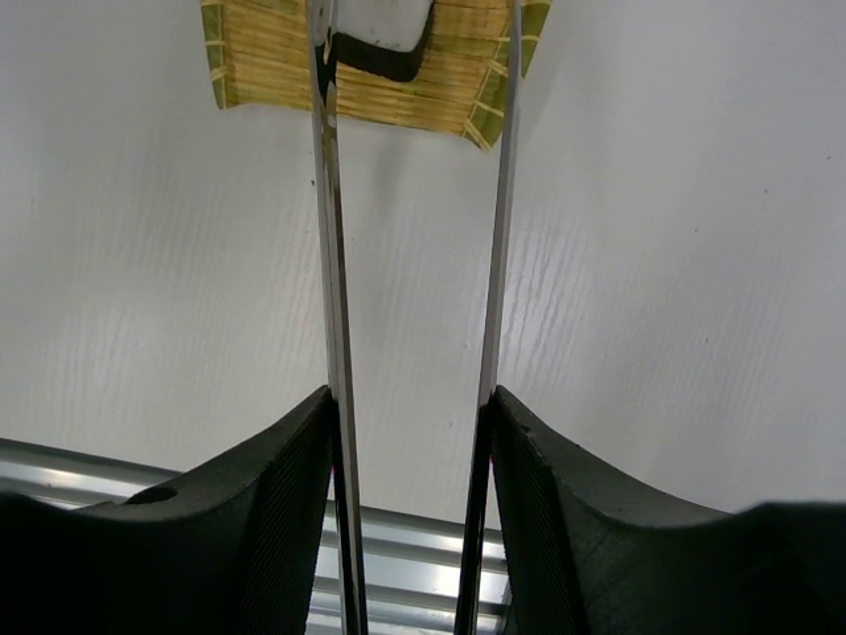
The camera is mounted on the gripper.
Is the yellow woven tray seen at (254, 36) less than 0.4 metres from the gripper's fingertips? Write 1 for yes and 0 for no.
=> 1
